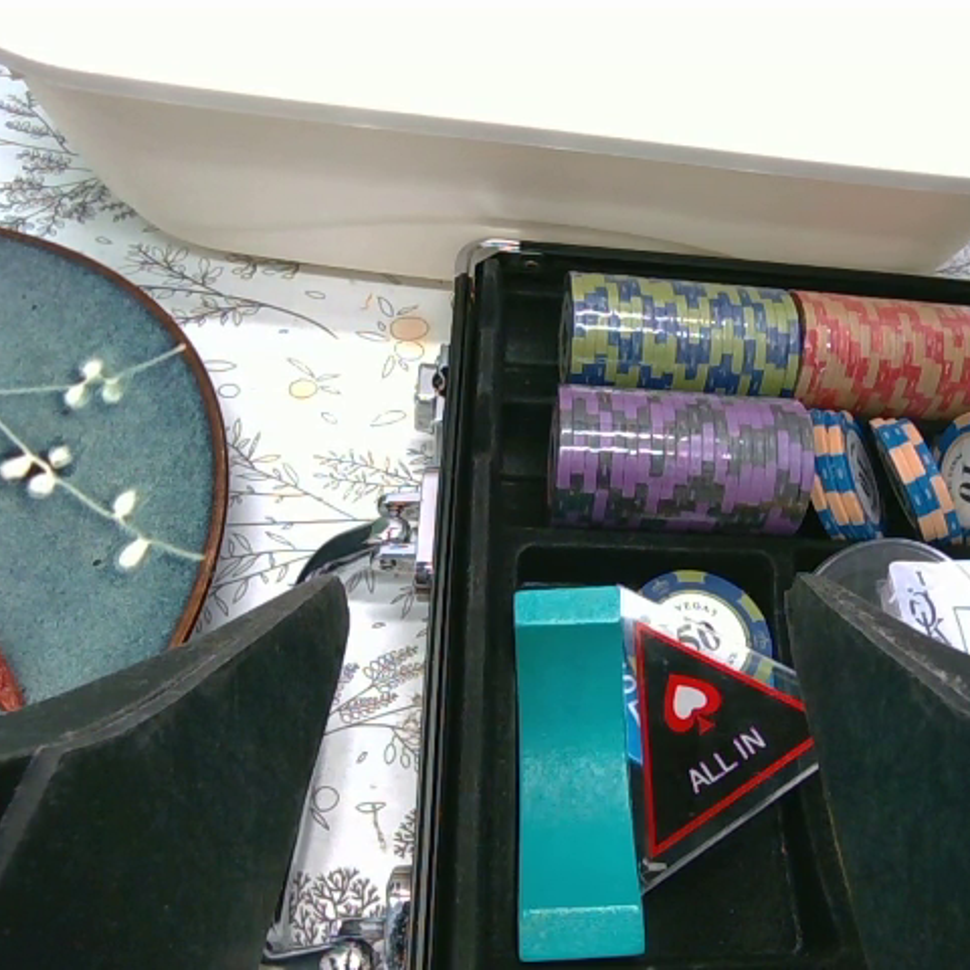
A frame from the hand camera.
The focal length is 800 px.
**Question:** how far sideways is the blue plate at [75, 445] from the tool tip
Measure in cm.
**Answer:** Left 13.4 centimetres

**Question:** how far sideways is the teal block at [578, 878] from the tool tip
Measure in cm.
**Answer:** Right 0.3 centimetres

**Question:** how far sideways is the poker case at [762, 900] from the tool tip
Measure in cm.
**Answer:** Right 4.5 centimetres

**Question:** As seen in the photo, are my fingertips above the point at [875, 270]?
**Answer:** No

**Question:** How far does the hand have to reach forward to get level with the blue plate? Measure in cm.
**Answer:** 6.6 centimetres

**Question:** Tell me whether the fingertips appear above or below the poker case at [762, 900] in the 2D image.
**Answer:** Above

